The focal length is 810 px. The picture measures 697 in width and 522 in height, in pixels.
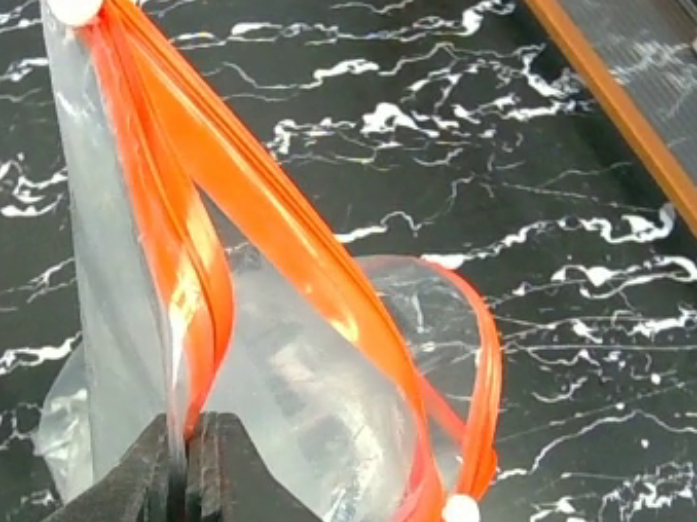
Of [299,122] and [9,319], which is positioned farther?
[299,122]

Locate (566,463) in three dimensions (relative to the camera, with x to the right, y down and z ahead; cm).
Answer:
(13.1, 12.3, 50.3)

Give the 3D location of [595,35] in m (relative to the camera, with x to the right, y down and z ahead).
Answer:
(0.200, -0.184, 0.720)

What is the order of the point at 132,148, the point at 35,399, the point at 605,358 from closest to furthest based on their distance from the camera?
the point at 132,148
the point at 35,399
the point at 605,358

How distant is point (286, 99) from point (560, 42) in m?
0.230

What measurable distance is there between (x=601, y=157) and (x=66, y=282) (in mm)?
406

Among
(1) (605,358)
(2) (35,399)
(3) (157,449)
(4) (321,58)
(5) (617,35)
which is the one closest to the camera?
(3) (157,449)

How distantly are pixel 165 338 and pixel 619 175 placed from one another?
1.840 feet

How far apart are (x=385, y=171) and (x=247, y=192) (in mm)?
445

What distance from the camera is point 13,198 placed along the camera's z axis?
50.8 cm

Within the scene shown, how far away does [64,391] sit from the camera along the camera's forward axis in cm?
44.5

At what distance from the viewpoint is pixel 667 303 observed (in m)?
0.588

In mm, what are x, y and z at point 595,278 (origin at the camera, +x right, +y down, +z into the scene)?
(167, 13, 584)

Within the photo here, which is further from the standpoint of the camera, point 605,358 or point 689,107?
point 689,107

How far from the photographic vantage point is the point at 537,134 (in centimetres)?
64.5

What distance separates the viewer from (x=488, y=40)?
689mm

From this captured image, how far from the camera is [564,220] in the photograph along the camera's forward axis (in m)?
0.605

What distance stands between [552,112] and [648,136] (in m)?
0.072

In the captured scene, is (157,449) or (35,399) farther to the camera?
(35,399)

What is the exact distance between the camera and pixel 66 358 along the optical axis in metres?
0.458

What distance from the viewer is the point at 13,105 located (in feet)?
1.794

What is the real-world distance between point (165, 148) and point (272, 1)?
55.3 centimetres

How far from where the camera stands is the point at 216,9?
64.0 centimetres
